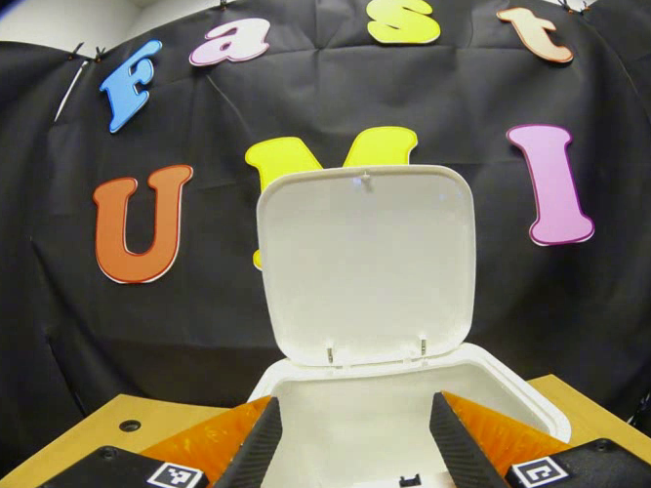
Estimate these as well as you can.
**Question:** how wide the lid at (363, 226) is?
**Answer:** 17.5 centimeters

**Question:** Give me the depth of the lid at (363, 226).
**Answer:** 23.9 centimeters

